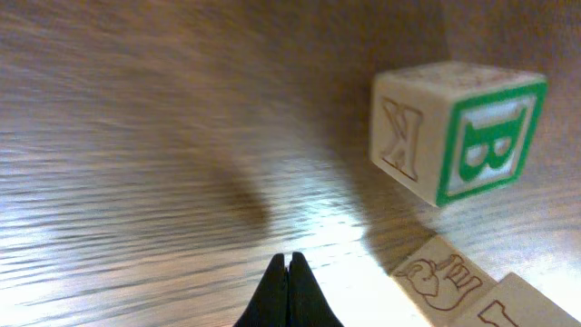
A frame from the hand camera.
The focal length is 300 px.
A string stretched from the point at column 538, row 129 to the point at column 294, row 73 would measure 11.3 cm.
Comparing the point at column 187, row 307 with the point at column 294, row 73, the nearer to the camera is the point at column 294, row 73.
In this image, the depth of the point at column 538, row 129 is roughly 12.4 cm.
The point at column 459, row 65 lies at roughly 8.9 cm from the camera.
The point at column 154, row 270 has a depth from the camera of 9.4 cm.
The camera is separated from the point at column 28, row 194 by 7.3 cm.
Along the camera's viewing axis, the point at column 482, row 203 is 13.4 cm out.
